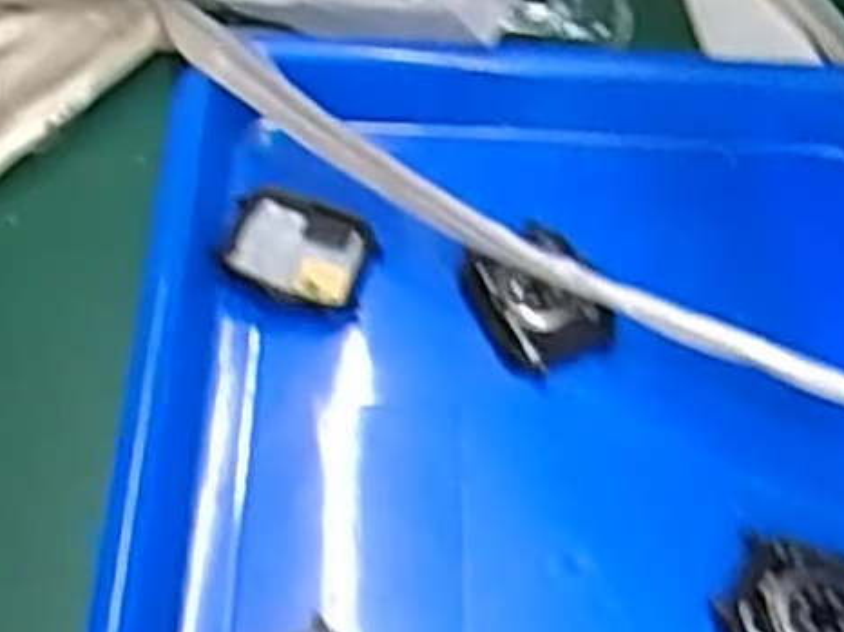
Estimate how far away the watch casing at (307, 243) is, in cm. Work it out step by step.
Opposite edges: (232, 226), (365, 277)
Physical size ≈ 4.5 cm
Size in pixels = √((365 - 232)² + (277 - 226)²) = 142 px
Focal length ≈ 1350 px
Depth = focal length · physical size / size in pixels = 1350 · 4.5 / 142 = 42.8 cm
